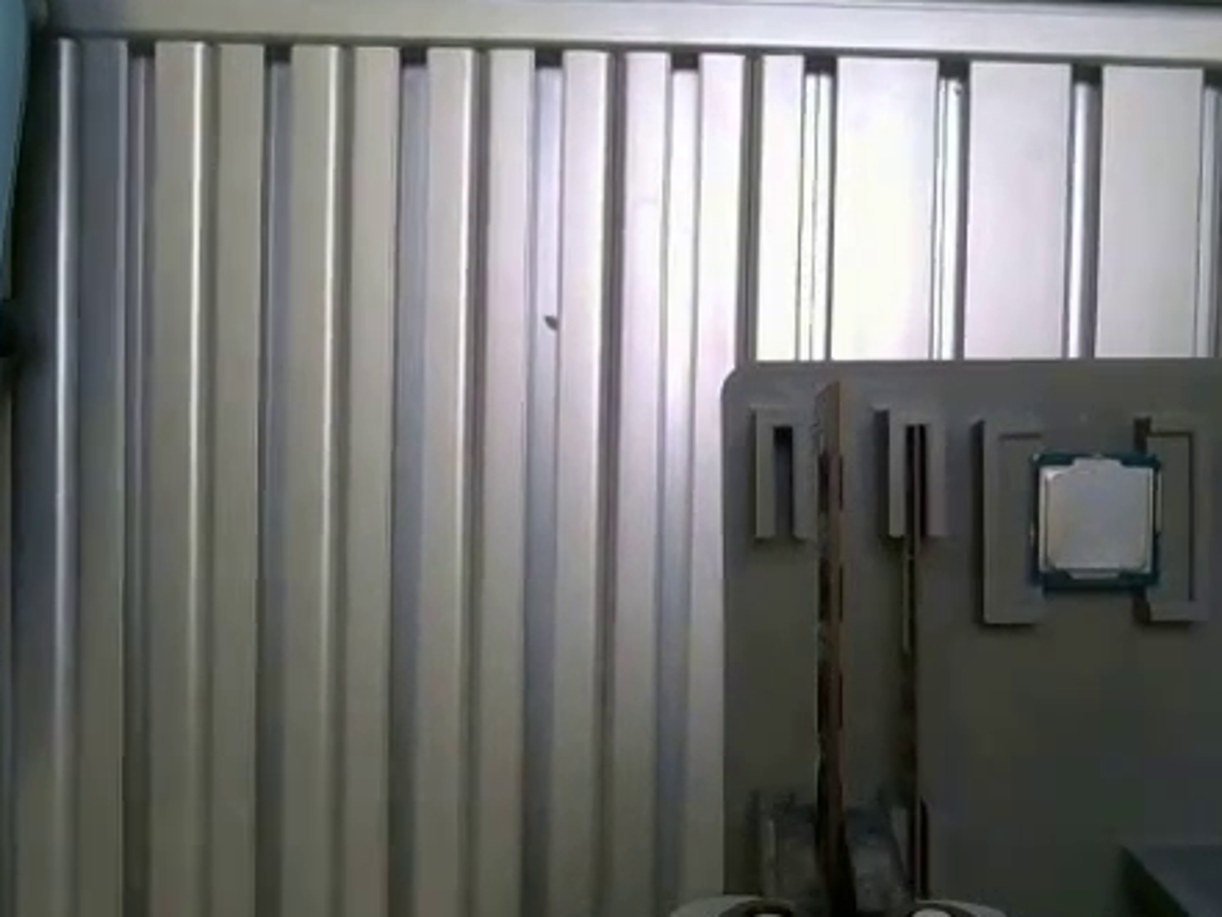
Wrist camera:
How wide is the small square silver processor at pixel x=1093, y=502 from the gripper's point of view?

I'd put it at 3.3 cm.

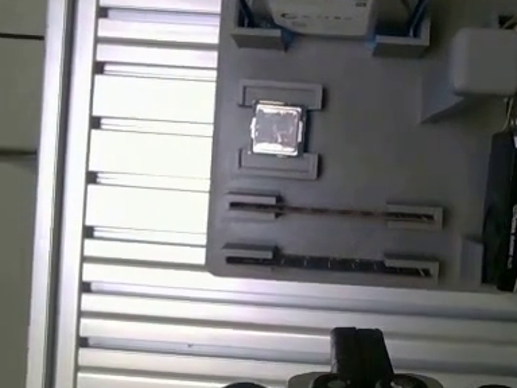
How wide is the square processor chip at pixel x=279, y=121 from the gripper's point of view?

I'd put it at 3.6 cm.

